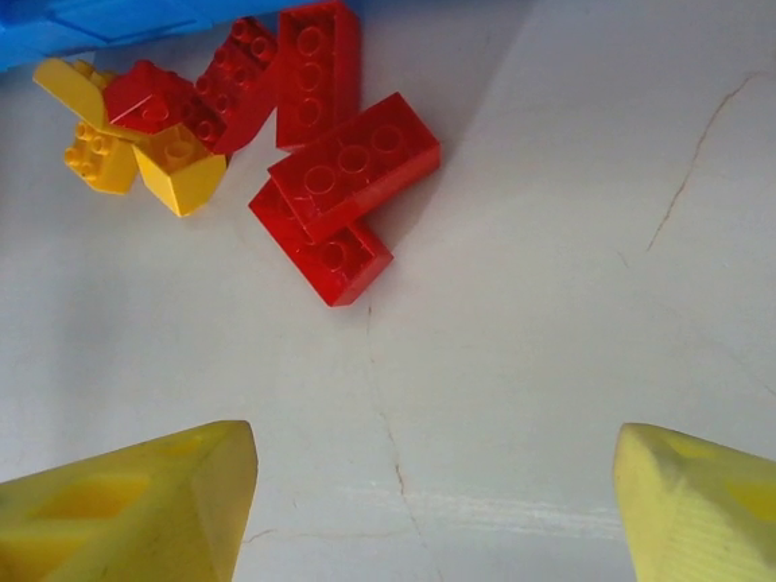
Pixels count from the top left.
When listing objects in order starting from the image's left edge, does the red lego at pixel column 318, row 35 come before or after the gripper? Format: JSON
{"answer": "before"}
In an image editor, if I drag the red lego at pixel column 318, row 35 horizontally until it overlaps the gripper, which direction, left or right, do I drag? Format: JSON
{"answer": "right"}
